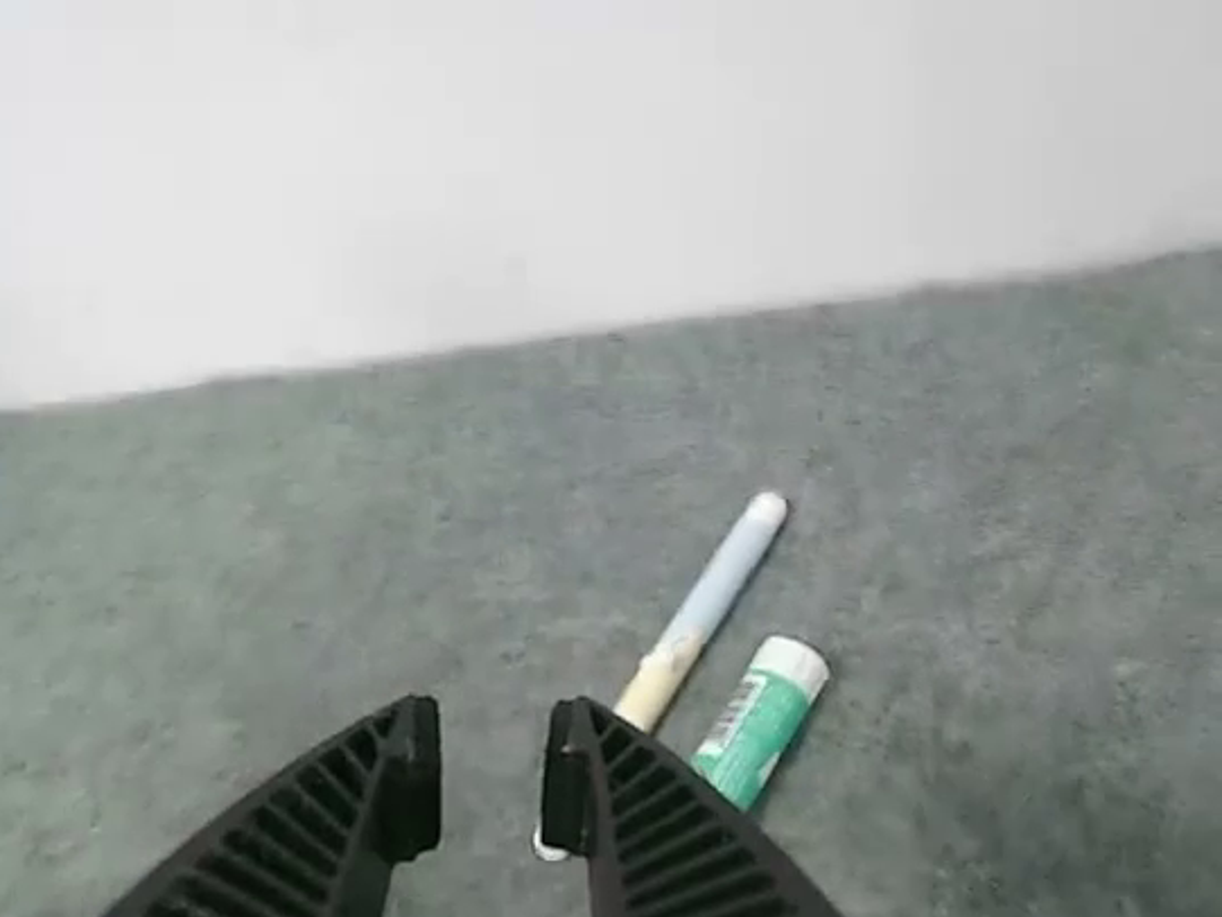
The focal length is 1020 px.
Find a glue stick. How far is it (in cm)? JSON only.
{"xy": [787, 671], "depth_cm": 28.9}
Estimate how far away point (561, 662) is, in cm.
33.7
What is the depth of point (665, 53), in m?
0.36
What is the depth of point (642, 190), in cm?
40.6
